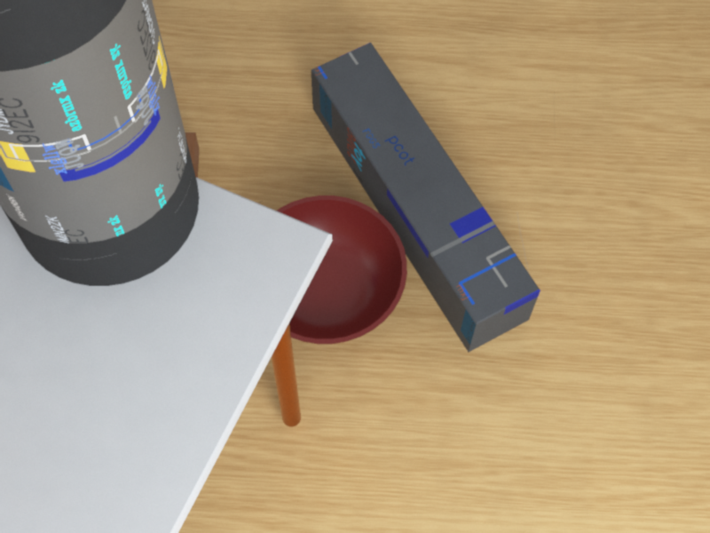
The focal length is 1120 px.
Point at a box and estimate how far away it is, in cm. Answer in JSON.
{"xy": [422, 197], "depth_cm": 65.6}
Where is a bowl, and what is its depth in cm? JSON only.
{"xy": [348, 271], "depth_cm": 68.2}
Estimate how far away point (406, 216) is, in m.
0.651
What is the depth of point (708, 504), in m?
0.628
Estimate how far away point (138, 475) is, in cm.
41.9
